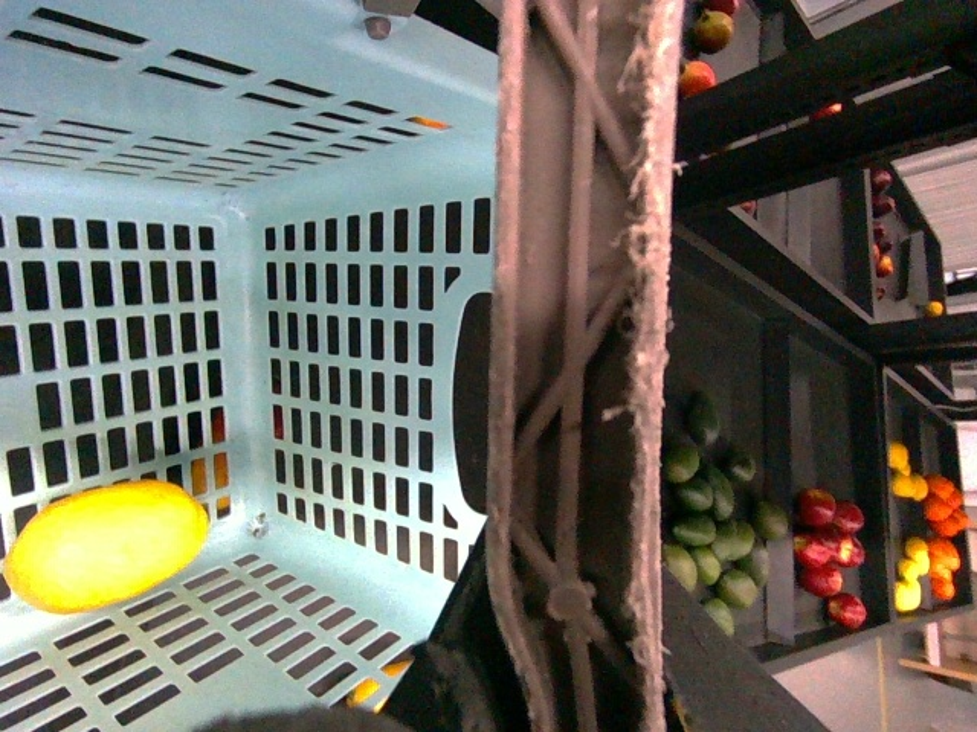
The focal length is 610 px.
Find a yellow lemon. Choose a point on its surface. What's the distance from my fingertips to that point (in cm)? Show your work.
Where the fingertips would meet: at (541, 501), depth ≈ 10.2 cm
Yellow lemon: at (106, 545), depth ≈ 27.4 cm
Forward = object depth - fingertip depth = 27.4 - 10.2 = 17.2 cm
Right of the fingertips ≈ -18.2 cm
Down from the fingertips ≈ 5.7 cm
Total distance = √(forward² + right² + down²) = √(17.2² + (-18.2)² + 5.7²) = 25.7 cm
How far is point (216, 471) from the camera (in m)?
0.354
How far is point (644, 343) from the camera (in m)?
0.071
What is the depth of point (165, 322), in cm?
32.7
